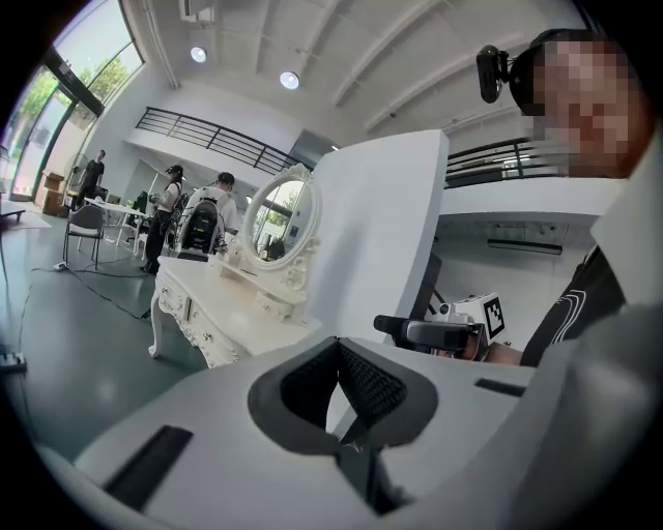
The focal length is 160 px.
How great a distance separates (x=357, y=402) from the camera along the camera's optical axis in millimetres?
77

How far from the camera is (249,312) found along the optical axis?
24.08 inches

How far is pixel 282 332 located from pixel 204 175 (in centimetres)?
557.7

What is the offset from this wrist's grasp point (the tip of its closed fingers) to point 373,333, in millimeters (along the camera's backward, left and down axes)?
(-545, -172, 272)

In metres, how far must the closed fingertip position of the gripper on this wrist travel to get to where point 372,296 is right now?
0.670

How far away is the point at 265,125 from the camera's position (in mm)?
3669

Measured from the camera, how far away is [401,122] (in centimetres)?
364.8

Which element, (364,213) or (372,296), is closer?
(372,296)

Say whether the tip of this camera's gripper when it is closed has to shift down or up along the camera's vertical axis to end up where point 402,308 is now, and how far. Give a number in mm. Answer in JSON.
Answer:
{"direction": "down", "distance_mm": 147}

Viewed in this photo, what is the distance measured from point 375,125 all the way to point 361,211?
5.808 m

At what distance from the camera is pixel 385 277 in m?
0.716

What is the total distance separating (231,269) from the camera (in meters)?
0.820

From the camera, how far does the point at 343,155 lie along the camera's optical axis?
2.077 m

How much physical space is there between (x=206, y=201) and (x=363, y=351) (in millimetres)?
1471

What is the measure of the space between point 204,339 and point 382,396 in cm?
68.8

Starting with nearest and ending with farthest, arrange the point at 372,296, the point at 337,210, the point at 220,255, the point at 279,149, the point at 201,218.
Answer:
the point at 372,296, the point at 220,255, the point at 201,218, the point at 337,210, the point at 279,149

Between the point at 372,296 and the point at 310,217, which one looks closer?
the point at 372,296

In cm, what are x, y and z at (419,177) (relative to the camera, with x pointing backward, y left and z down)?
(-72.4, -46.3, -45.9)

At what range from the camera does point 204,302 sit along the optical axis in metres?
0.505

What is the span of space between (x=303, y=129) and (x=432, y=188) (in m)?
5.588

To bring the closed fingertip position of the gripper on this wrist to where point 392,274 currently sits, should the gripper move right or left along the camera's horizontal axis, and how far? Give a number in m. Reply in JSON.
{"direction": "right", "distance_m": 0.261}

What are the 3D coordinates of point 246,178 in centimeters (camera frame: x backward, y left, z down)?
(-384.9, 252.6, -241.4)

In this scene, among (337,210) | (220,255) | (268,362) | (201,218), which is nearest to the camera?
(268,362)

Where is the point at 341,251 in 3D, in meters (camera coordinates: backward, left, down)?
(-1.146, -0.058, -0.081)

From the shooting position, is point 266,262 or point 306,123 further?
point 306,123

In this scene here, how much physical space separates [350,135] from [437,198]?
5.985m

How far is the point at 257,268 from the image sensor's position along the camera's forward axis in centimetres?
90.7
